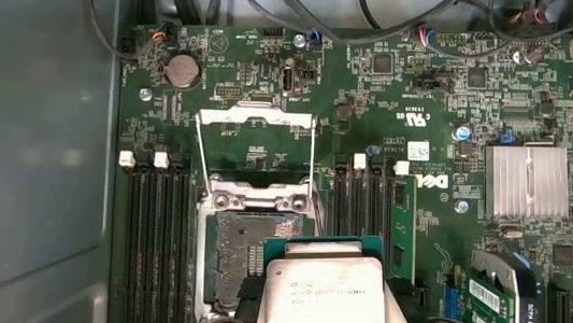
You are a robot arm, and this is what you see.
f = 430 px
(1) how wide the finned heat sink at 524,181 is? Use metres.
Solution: Measured across, the finned heat sink at 524,181 comes to 0.045 metres.
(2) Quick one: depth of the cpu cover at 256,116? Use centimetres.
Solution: From the lens, the cpu cover at 256,116 is about 26.1 centimetres away.
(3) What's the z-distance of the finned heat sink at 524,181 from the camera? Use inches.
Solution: The camera sees the finned heat sink at 524,181 at a depth of 9.8 inches.
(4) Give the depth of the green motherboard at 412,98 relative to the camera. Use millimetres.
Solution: The camera is separated from the green motherboard at 412,98 by 262 millimetres.
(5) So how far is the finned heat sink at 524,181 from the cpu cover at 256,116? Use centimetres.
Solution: The real-world distance between the finned heat sink at 524,181 and the cpu cover at 256,116 is approximately 16.3 centimetres.
